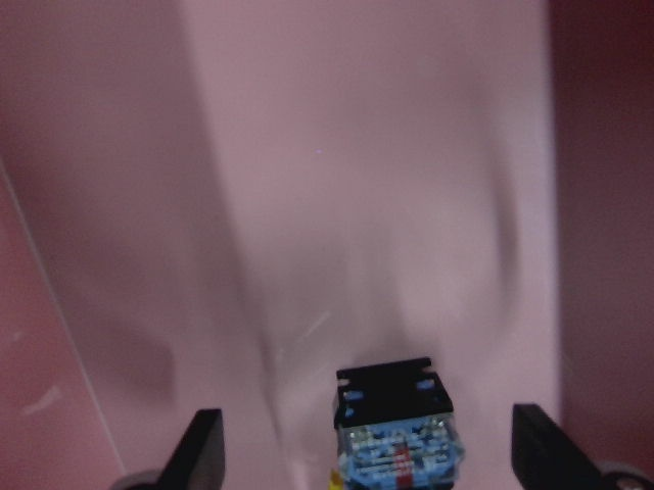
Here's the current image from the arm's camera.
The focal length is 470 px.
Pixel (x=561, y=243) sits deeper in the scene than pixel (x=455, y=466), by 4.8 cm.
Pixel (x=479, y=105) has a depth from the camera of 14.0 cm.
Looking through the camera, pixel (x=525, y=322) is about 16.2 cm away.
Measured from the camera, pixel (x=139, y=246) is 14.6 cm away.
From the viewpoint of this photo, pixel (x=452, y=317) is 16.1 cm away.
